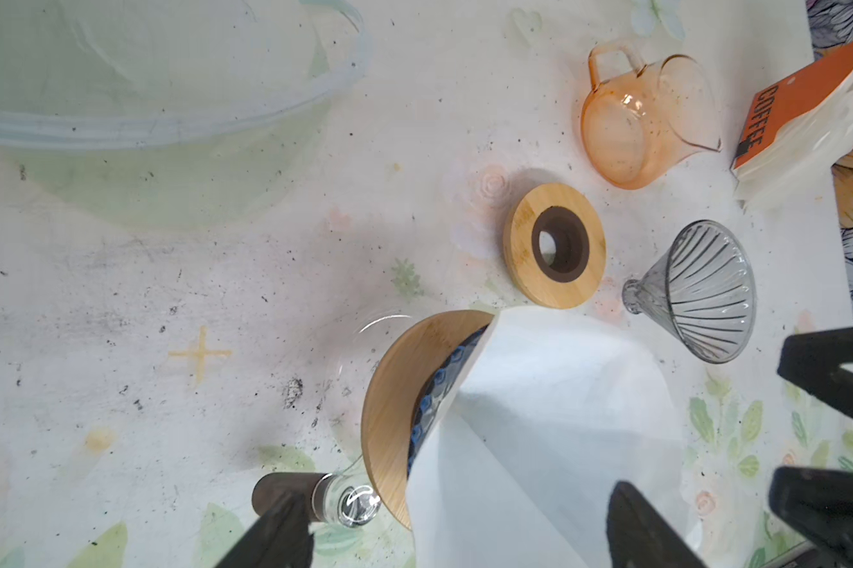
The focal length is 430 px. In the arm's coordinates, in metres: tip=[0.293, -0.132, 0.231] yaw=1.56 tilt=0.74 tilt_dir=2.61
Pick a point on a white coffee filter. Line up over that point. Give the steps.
White coffee filter: at (541, 427)
Going straight down, the gripper lands at: (409, 472)
Error right in the picture ≈ 0.079 m
Error up in the picture ≈ -0.002 m
Picture right, in the arm's axes = (cos(yaw), sin(yaw)) = (cos(1.56), sin(1.56)) = (0.011, 1.000)
Picture up, in the arm's axes = (-sin(yaw), cos(yaw)) = (-1.000, 0.011)
Move = error right × picture right + error up × picture up = 0.079 × (0.011, 1.000) + (-0.002) × (-1.000, 0.011) = (0.003, 0.079) m
New position = tip + move = (0.293, -0.132) + (0.003, 0.079) = (0.296, -0.053) m
Length of the move = √(0.003² + 0.079²) = 0.079 m
Already lined up (within 0.02 m)? 0.079 ≥ 0.02, so no
